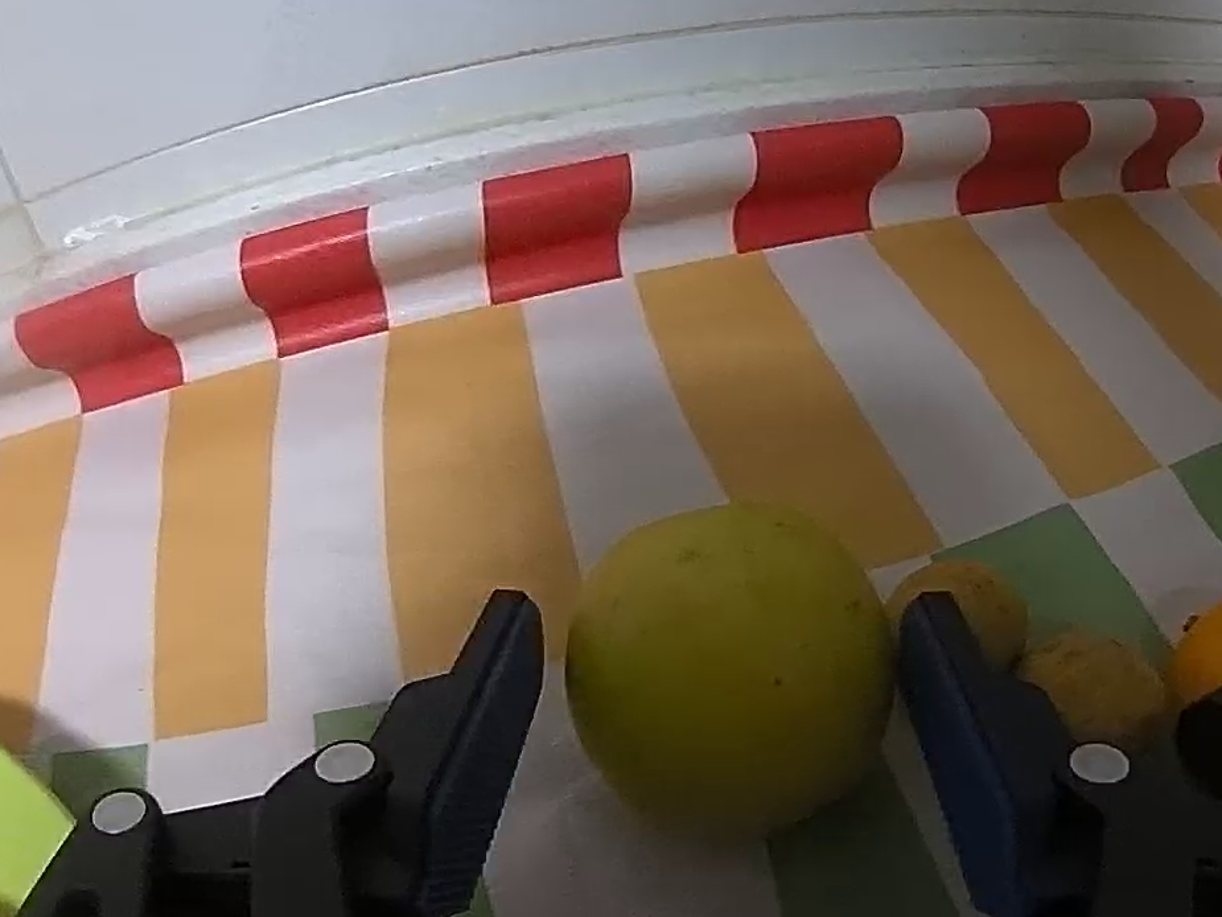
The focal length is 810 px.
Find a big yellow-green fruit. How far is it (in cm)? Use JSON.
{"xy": [725, 638], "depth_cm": 9.9}
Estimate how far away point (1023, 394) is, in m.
0.193
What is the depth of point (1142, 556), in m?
0.158
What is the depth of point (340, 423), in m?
0.185
